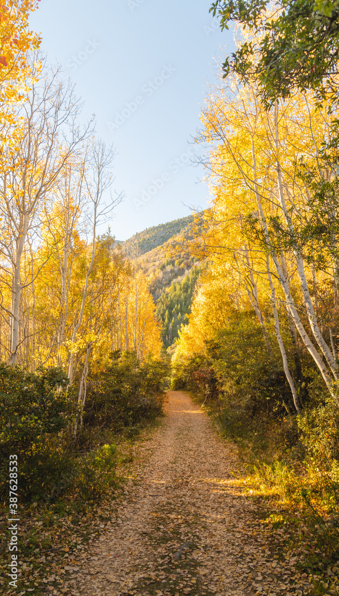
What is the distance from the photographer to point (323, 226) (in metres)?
4.62

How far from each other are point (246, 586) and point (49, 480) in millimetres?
3975

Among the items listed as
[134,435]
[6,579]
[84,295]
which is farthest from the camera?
[134,435]

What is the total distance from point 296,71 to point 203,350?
19.6m

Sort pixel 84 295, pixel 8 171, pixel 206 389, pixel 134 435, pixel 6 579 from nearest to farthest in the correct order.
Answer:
1. pixel 6 579
2. pixel 8 171
3. pixel 84 295
4. pixel 134 435
5. pixel 206 389

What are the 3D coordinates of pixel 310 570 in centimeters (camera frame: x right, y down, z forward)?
(186, 360, 366)

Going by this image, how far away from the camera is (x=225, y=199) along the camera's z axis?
9305 millimetres

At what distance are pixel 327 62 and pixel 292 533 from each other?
23.0 ft

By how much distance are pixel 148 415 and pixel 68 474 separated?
9.52 m

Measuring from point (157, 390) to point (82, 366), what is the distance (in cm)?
1114

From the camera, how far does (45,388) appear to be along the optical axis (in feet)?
18.7

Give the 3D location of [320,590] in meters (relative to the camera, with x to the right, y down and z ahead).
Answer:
(1.84, 3.56, 3.37)

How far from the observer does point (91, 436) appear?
905 cm

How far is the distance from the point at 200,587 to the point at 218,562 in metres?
0.57

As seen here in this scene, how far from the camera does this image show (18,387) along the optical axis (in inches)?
207

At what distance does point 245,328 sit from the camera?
11312 millimetres

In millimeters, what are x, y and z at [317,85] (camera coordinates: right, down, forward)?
(2045, -2946, 3838)

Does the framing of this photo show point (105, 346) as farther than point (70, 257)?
Yes

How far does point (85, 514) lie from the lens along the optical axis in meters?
5.41

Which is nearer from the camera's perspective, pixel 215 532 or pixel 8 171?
pixel 215 532

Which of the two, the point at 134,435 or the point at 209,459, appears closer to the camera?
the point at 209,459

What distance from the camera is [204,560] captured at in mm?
4176

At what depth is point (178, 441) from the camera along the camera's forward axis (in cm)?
1146
